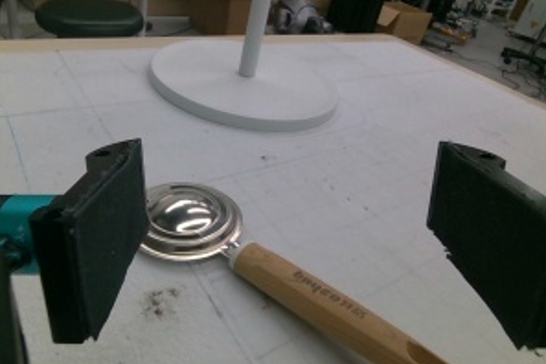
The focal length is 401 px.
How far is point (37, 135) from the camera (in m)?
0.301
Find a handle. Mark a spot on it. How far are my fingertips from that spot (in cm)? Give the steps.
Where the fingertips would meet: pixel (284, 171), depth: about 11.4 cm
Handle: pixel (321, 294), depth: about 19.7 cm
Forward = object depth - fingertip depth = 19.7 - 11.4 = 8.3 cm
Right of the fingertips: about 2.5 cm
Down from the fingertips: about 6.7 cm
Distance = sqrt(forward^2 + right^2 + down^2) = sqrt(8.3^2 + 2.5^2 + 6.7^2) = 11.0 cm
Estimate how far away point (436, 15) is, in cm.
364.7
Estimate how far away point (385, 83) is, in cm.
54.3
